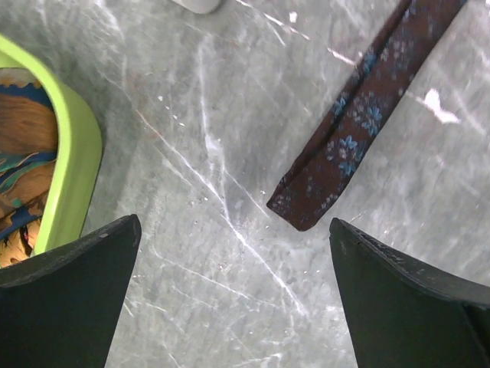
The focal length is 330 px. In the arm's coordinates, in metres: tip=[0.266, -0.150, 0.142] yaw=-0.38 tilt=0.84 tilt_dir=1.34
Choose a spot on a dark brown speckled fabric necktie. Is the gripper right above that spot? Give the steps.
Dark brown speckled fabric necktie: at (311, 185)
Going straight down, the gripper lands at: (266, 197)
Gap right in the picture ≈ 0.037 m
Gap up in the picture ≈ 0.013 m
Picture right, in the arm's axes = (cos(yaw), sin(yaw)) = (cos(-0.38), sin(-0.38)) = (0.929, -0.371)
Picture up, in the arm's axes = (-sin(yaw), cos(yaw)) = (0.371, 0.929)
Move = gap right × picture right + gap up × picture up = 0.037 × (0.929, -0.371) + 0.013 × (0.371, 0.929) = (0.039, -0.002) m
New position = tip + move = (0.266, -0.150) + (0.039, -0.002) = (0.305, -0.152) m
Distance to move = √(0.039² + (-0.002)²) = 0.039 m
Lined up (within 0.02 m)? 0.039 ≥ 0.02, so no
